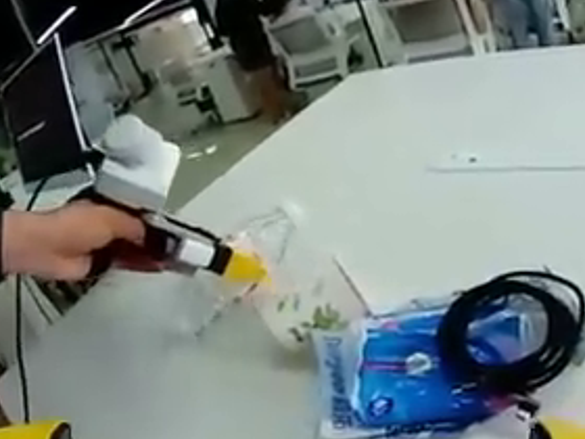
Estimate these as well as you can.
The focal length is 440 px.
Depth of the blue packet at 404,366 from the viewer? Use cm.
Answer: 29.3 centimeters.
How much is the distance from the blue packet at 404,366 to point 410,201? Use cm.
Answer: 27.6 centimeters.
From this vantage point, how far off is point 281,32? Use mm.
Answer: 2907 millimeters.
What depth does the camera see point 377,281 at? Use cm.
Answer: 42.6 centimeters.
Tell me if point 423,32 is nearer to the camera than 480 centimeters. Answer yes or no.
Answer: Yes.
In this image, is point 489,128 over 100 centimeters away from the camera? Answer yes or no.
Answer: No.
